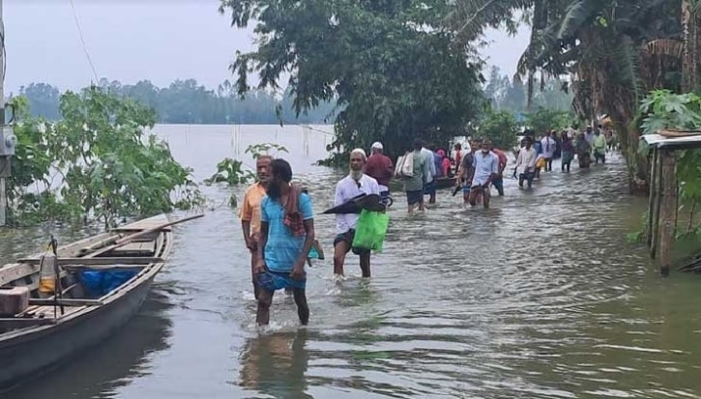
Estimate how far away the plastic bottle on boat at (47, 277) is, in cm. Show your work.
Opposite edges: (48, 254), (46, 295)
Real size ≈ 38.4 cm
Size in pixels = √((48 − 46)² + (295 − 254)²) = 41 px
Focal length ≈ 920 px
Distance from the camera = focal length × real size ÷ size in pixels = 920 × 38.4 ÷ 41 = 861.7 cm
